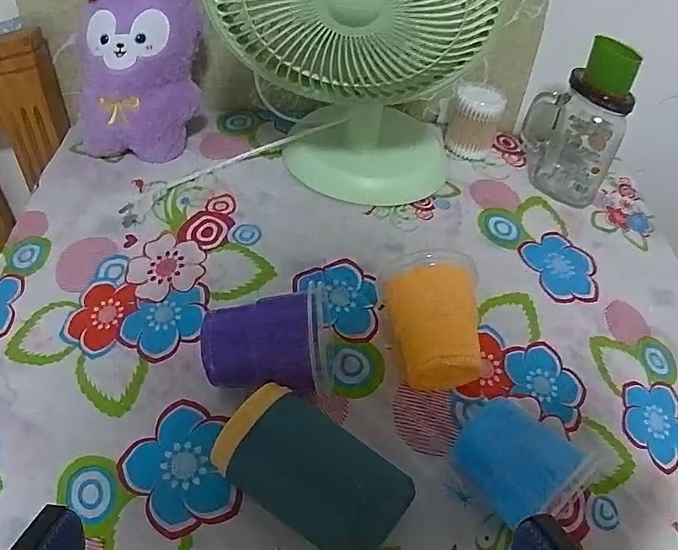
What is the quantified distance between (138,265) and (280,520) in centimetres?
25.9

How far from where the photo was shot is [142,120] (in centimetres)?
48.8

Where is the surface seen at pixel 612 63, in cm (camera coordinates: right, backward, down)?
(26.6, -42.8, -21.5)

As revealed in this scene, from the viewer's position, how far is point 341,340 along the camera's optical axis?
392 millimetres

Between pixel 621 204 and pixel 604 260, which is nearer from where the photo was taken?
pixel 604 260

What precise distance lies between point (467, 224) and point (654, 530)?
325 millimetres

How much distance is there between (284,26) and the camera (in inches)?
13.52

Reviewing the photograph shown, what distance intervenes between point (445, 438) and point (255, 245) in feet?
0.755

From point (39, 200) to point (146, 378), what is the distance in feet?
0.880

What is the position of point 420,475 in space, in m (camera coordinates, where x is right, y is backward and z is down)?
(0.056, -0.323, 0.131)

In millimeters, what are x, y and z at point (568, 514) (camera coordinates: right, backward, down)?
(165, -310, 160)

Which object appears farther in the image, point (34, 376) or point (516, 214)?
point (516, 214)

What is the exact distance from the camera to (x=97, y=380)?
349 millimetres

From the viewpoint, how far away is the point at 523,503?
264 mm

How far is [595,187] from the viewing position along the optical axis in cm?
51.8

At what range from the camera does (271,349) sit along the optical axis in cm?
31.3

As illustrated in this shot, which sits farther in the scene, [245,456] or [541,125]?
[541,125]

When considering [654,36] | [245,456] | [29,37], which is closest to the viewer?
[245,456]

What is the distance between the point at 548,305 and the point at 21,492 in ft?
1.470

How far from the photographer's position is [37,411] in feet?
1.066

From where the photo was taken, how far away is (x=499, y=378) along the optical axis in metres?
0.382

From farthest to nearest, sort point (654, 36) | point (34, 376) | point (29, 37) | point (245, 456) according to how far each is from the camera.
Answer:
point (654, 36), point (29, 37), point (34, 376), point (245, 456)

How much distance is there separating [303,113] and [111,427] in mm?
400
